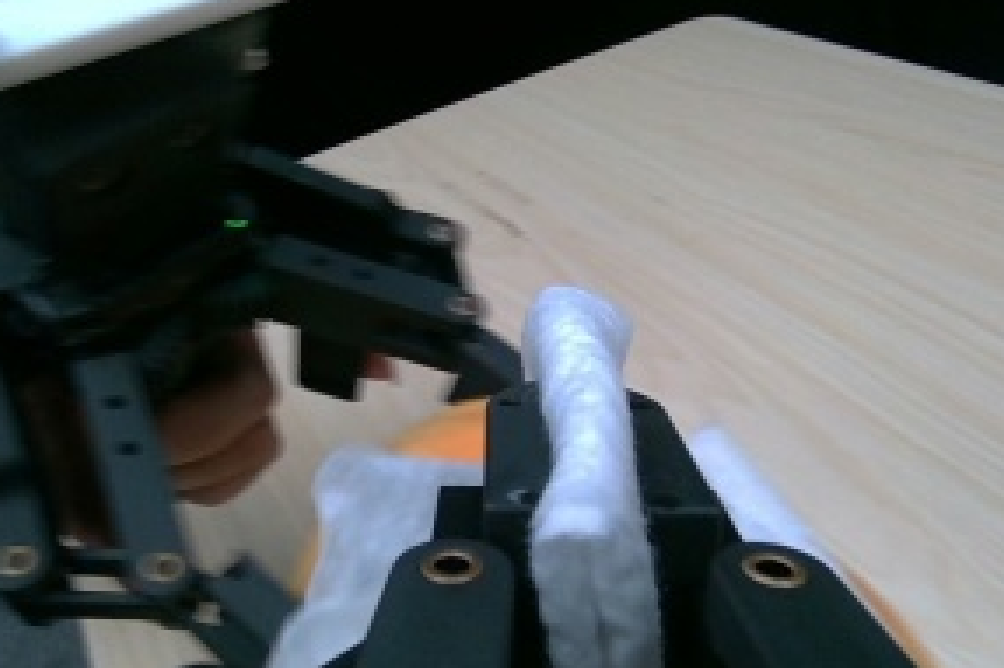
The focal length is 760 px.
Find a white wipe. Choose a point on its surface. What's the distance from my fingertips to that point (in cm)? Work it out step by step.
Where the fingertips would meet: pixel (552, 432), depth ≈ 11.2 cm
White wipe: pixel (589, 536), depth ≈ 7.1 cm
Forward = object depth − fingertip depth = 7.1 − 11.2 = -4.1 cm
Right of the fingertips ≈ 0.0 cm
Down from the fingertips ≈ 0.7 cm
Distance = √(forward² + right² + down²) = √((-4.1)² + 0.0² + 0.7²) = 4.2 cm
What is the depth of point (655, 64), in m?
0.59
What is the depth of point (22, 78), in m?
0.12
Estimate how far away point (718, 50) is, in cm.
60.1
